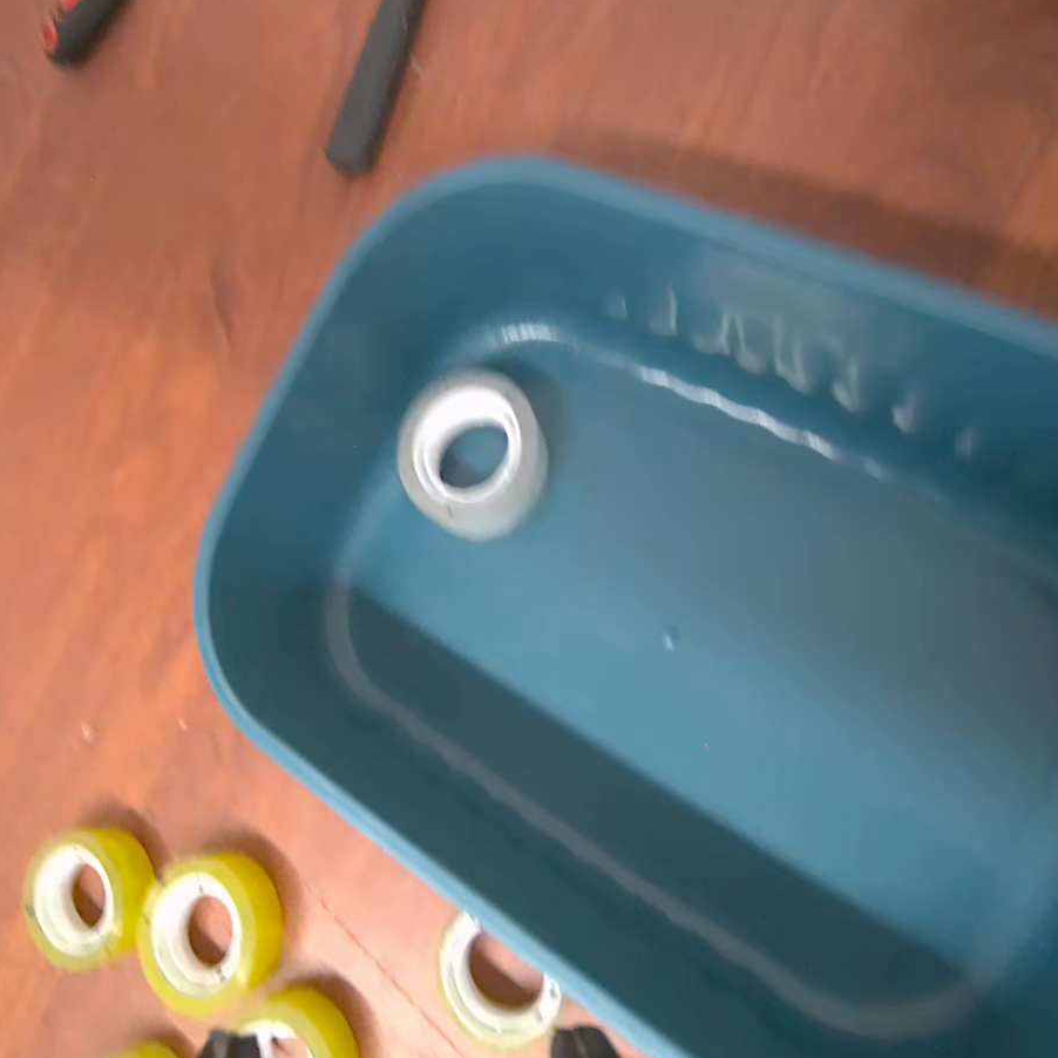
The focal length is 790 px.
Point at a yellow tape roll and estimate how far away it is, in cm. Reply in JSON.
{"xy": [201, 991], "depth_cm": 26.7}
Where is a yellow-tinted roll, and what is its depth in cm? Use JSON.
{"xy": [302, 1016], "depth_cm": 25.4}
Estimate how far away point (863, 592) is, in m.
0.222
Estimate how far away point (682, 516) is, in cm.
24.1
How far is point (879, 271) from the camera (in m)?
0.175
